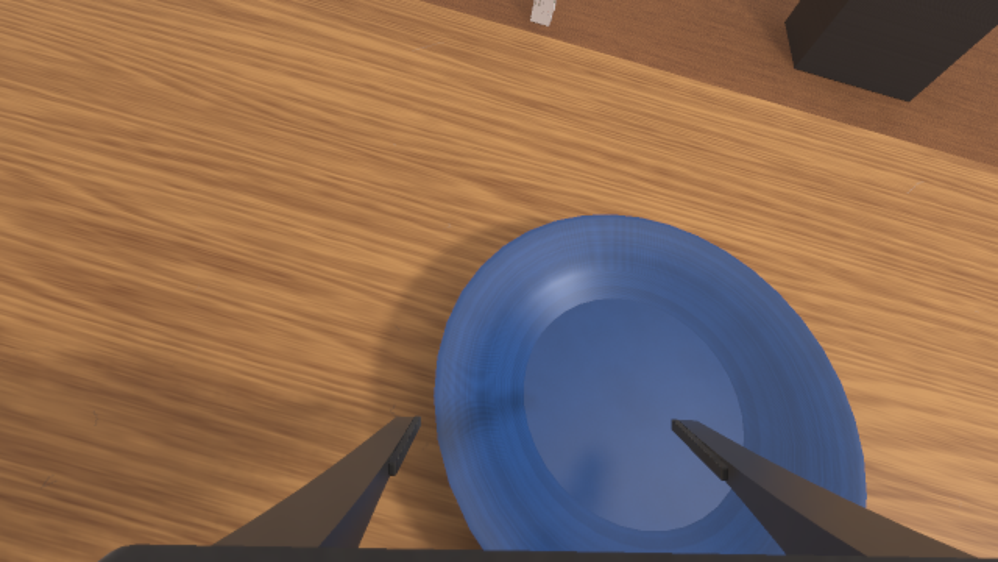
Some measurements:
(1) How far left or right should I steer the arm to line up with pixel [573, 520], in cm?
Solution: For pixel [573, 520]: 1.3 cm right.
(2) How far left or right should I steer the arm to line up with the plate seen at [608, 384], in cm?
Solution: For the plate seen at [608, 384]: 3.6 cm right.
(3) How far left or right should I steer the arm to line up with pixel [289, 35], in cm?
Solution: For pixel [289, 35]: 16.9 cm left.
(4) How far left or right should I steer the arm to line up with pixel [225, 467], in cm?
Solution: For pixel [225, 467]: 12.7 cm left.
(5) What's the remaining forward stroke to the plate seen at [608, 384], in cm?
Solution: Around 5.0 cm to go.
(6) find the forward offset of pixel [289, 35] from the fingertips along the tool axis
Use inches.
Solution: 6.2 in in the pointing direction.
